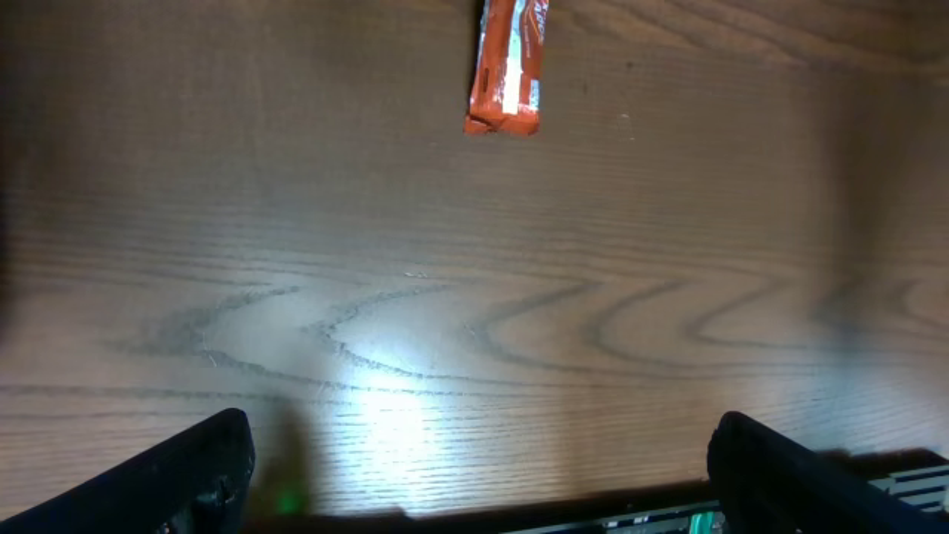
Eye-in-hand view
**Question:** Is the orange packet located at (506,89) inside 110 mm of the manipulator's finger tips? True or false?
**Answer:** False

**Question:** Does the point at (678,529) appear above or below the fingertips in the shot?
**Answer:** Below

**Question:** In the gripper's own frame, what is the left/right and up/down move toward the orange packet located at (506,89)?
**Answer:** Right: 18 mm and up: 39 mm

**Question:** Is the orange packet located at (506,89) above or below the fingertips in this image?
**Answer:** Above

